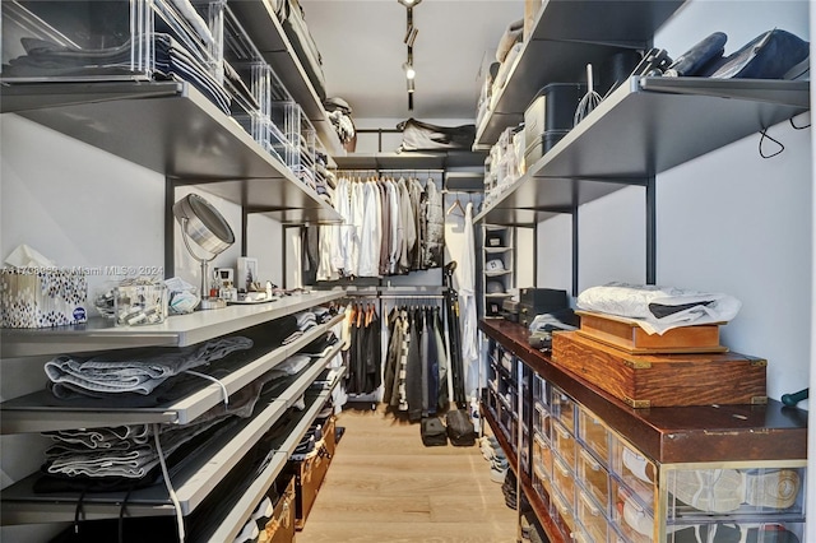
Prompt: Actual length of the black garment at pixel (415, 369), please.
A: 78.3 centimetres
B: 145.7 centimetres
Response: A

Prompt: So how far is the stacked folded clothes at pixel (134, 367) from the black garment at pixel (415, 369)?
A: 83.9 centimetres
B: 231.5 centimetres
C: 165.0 centimetres
D: 117.7 centimetres
Response: B

